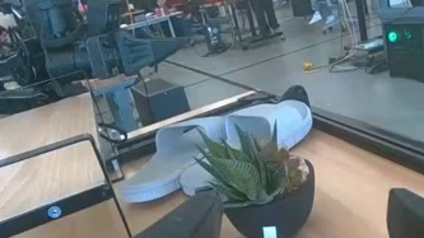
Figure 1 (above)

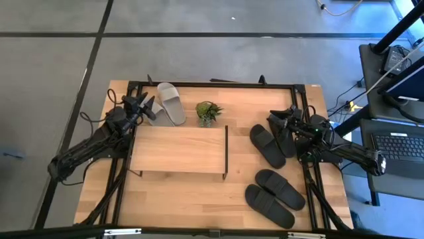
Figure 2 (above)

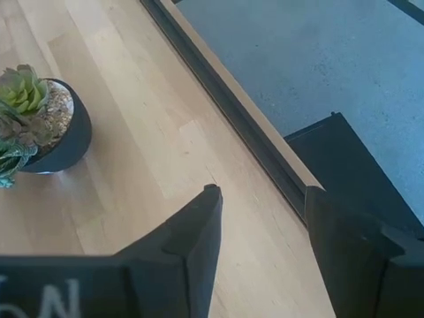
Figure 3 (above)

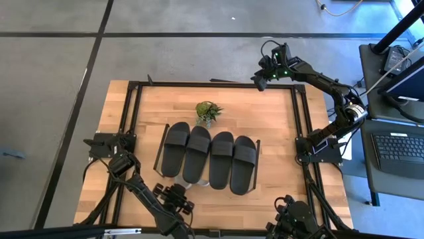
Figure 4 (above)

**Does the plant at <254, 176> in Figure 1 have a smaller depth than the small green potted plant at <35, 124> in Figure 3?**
nope

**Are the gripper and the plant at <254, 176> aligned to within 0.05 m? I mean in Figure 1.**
nope

